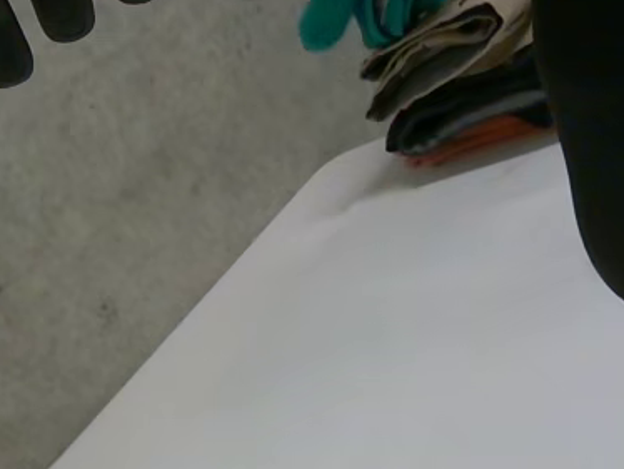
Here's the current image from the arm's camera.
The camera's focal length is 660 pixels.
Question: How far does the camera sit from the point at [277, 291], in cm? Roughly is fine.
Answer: 68 cm

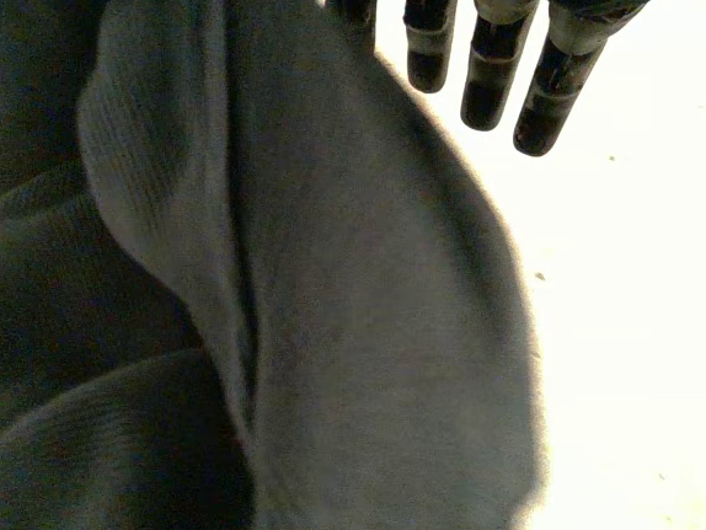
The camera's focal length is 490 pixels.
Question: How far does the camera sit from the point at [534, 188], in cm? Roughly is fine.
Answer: 51 cm

